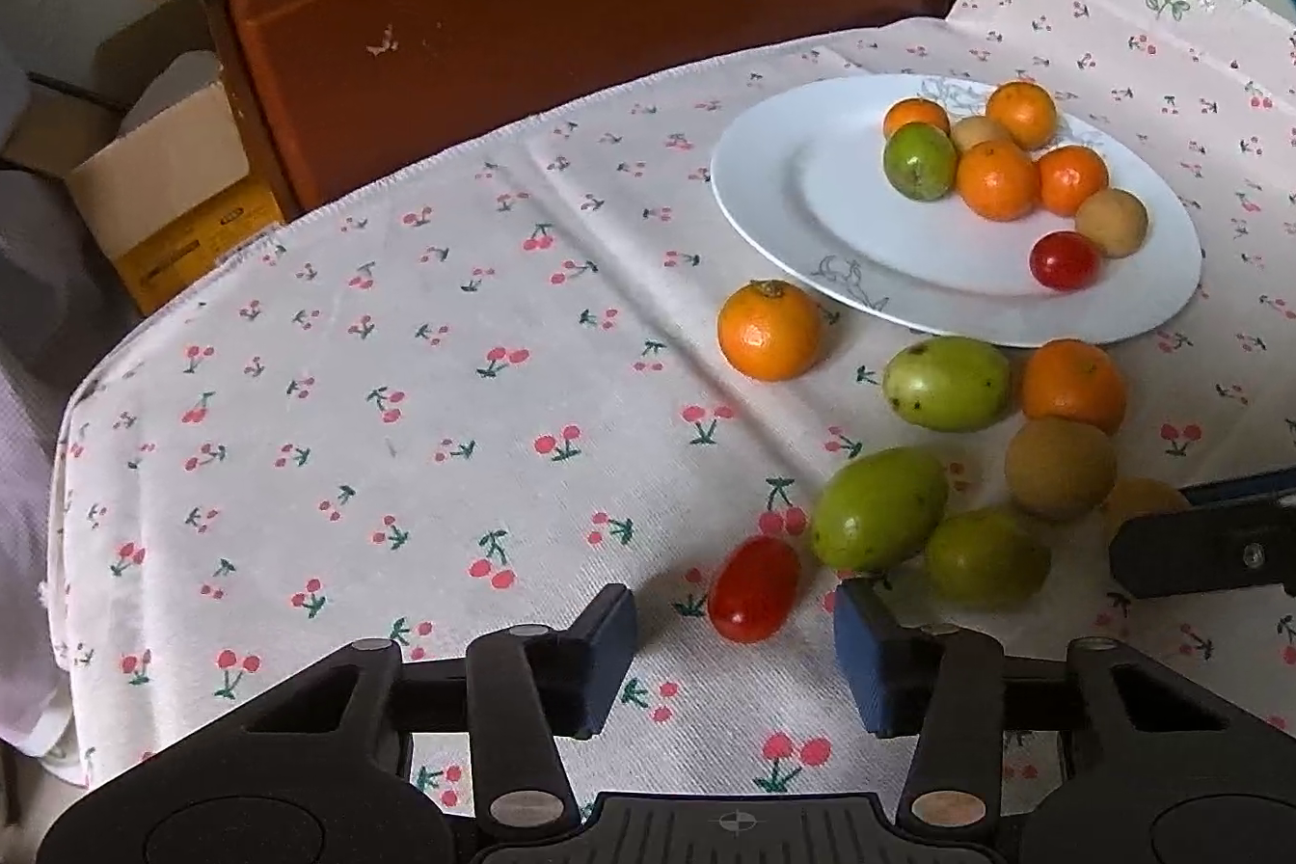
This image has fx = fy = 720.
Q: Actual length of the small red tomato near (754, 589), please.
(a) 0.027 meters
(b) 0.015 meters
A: a
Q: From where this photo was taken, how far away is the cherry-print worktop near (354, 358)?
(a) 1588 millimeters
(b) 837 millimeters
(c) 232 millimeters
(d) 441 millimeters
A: c
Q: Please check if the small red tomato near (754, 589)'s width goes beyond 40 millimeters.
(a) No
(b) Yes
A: a
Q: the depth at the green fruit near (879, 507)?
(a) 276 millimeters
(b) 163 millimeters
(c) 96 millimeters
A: b
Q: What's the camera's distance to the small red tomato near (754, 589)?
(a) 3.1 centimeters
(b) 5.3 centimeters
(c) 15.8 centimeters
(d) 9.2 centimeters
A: c
